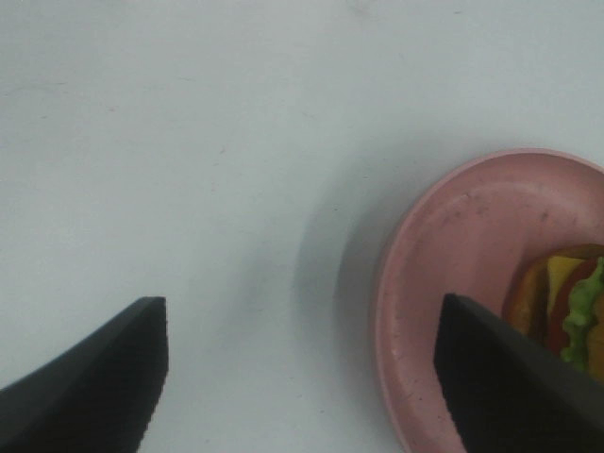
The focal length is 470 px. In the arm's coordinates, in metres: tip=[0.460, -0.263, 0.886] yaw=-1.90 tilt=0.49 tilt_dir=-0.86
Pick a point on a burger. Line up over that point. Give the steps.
Burger: pixel (565, 300)
Spot straight below the gripper: (229, 279)
Error right in the picture ≈ 0.156 m
Error up in the picture ≈ -0.008 m
Picture right, in the arm's axes = (cos(yaw), sin(yaw)) = (cos(-1.90), sin(-1.90)) = (-0.323, -0.946)
Picture up, in the arm's axes = (-sin(yaw), cos(yaw)) = (0.946, -0.323)
Move = error right × picture right + error up × picture up = 0.156 × (-0.323, -0.946) + (-0.008) × (0.946, -0.323) = (-0.058, -0.145) m
New position = tip + move = (0.460, -0.263) + (-0.058, -0.145) = (0.402, -0.408) m
Distance to move = √((-0.058)² + (-0.145)²) = 0.156 m
Lined up before moving (within 0.02 m)? 0.156 ≥ 0.02, so no
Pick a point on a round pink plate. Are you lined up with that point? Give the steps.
Round pink plate: pixel (444, 284)
Spot straight below the gripper: (229, 279)
Error right in the picture ≈ 0.122 m
Error up in the picture ≈ -0.005 m
Picture right, in the arm's axes = (cos(yaw), sin(yaw)) = (cos(-1.90), sin(-1.90)) = (-0.323, -0.946)
Picture up, in the arm's axes = (-sin(yaw), cos(yaw)) = (0.946, -0.323)
Move = error right × picture right + error up × picture up = 0.122 × (-0.323, -0.946) + (-0.005) × (0.946, -0.323) = (-0.044, -0.114) m
New position = tip + move = (0.460, -0.263) + (-0.044, -0.114) = (0.416, -0.377) m
Distance to move = √((-0.044)² + (-0.114)²) = 0.122 m
Lined up (within 0.02 m)? 0.122 ≥ 0.02, so no
